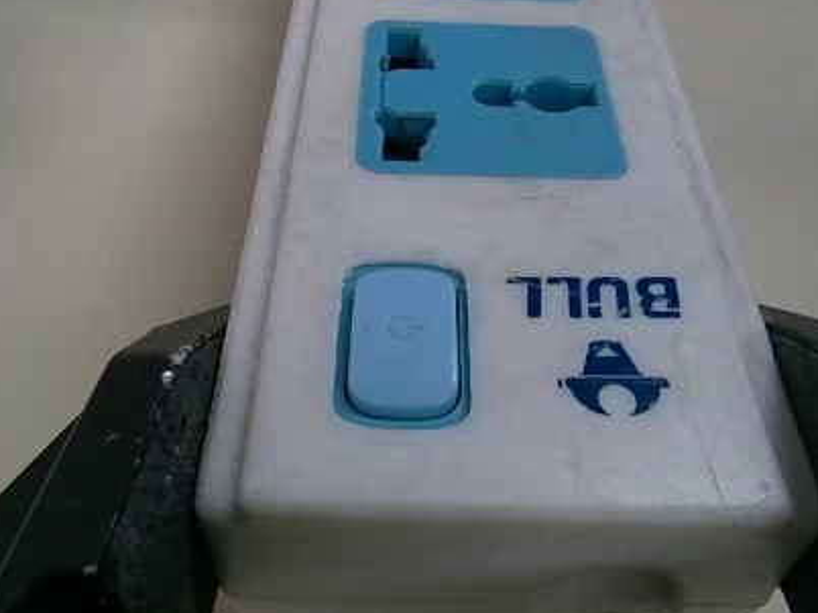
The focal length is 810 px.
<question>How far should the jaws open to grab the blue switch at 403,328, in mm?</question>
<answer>Roughly 11 millimetres.</answer>
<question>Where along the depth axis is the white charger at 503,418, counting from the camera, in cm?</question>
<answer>Roughly 7.4 centimetres.</answer>
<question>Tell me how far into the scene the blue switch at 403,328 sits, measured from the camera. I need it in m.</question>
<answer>Roughly 0.079 metres.</answer>
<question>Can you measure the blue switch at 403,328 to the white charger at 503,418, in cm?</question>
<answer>Roughly 1.3 centimetres.</answer>
